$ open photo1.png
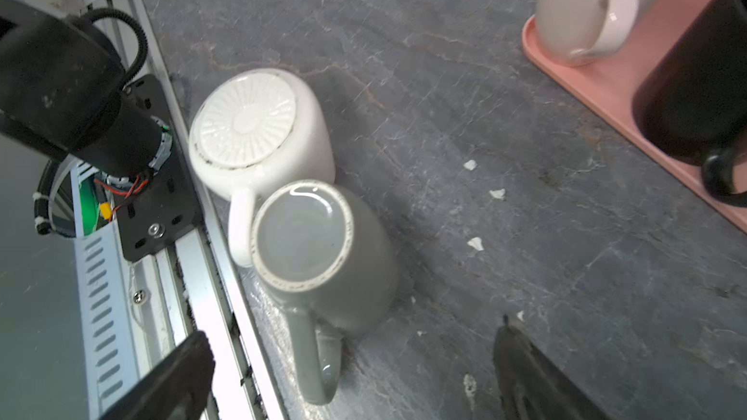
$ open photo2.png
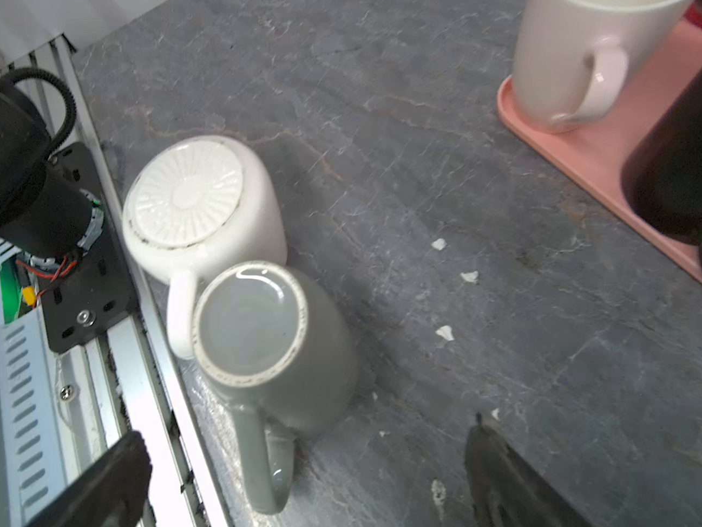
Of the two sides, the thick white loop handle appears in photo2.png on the left.
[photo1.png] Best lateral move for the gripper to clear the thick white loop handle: right.
